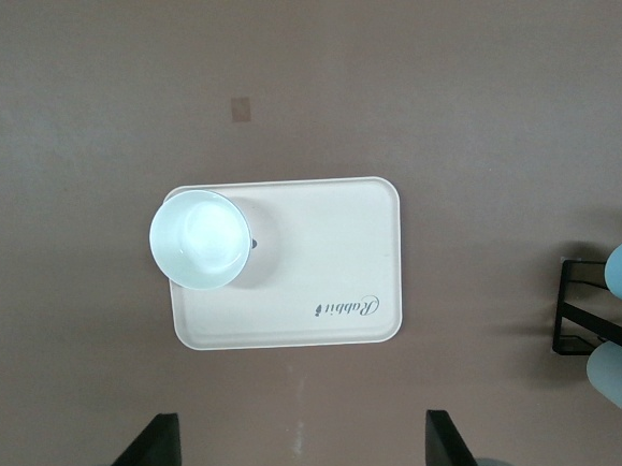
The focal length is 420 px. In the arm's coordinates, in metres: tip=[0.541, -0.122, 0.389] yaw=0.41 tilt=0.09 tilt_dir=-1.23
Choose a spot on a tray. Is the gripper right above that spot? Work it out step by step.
Tray: pixel (328, 270)
Where the gripper would land: (325, 256)
Error right in the picture ~ 0.004 m
Error up in the picture ~ -0.018 m
Picture right, in the arm's axes = (cos(yaw), sin(yaw)) = (cos(0.41), sin(0.41)) = (0.917, 0.399)
Picture up, in the arm's axes = (-sin(yaw), cos(yaw)) = (-0.399, 0.917)
Move = error right * picture right + error up * picture up = 0.004 * (0.917, 0.399) + (-0.018) * (-0.399, 0.917) = (0.011, -0.015) m
Goal = tip + move = (0.541, -0.122) + (0.011, -0.015) = (0.552, -0.137) m
Length of the move = sqrt(0.011**2 + (-0.015)**2) = 0.019 m
Lined up (within 0.02 m)? 0.019 < 0.02, so yes
